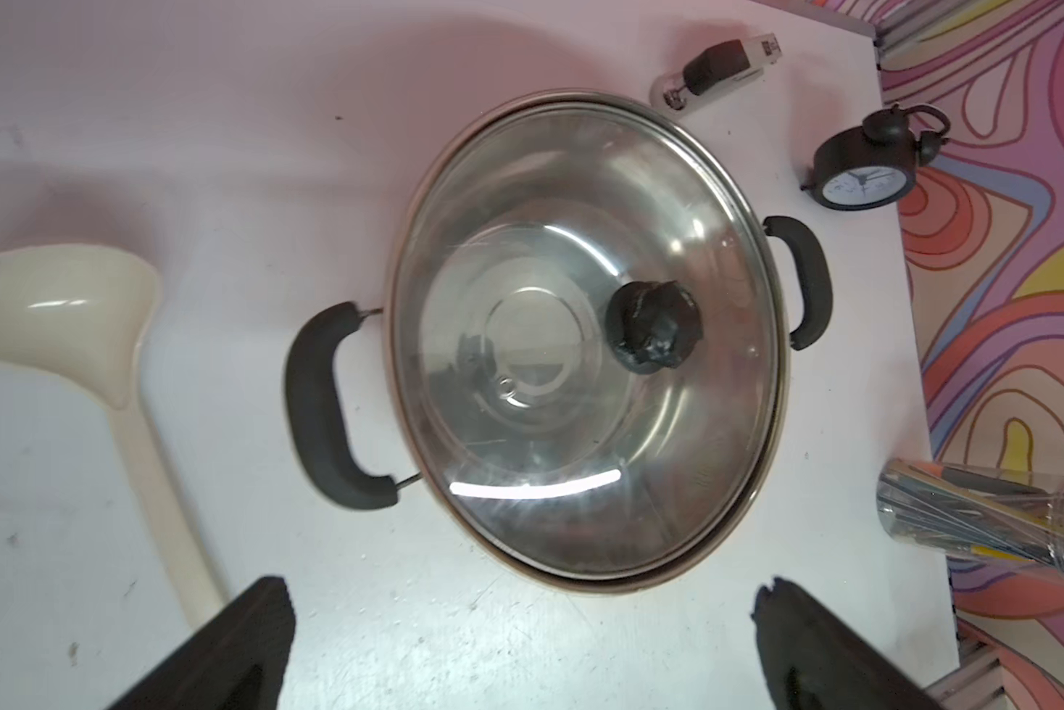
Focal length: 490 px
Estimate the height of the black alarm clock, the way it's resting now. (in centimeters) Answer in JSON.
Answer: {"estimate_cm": 9.4}
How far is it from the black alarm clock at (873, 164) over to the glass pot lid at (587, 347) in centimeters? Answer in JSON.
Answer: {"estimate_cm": 33.1}
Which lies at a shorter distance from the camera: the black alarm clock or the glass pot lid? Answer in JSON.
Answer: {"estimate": "glass pot lid"}
